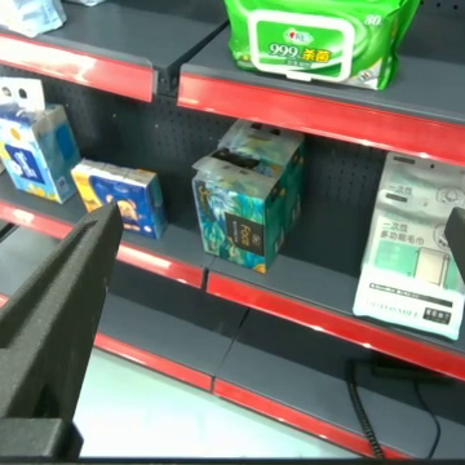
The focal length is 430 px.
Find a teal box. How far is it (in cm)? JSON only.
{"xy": [30, 134], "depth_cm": 75.9}
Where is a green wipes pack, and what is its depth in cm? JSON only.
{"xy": [328, 40], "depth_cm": 43.1}
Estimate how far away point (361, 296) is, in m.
0.692
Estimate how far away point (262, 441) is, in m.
0.963
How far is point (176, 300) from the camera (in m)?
1.105
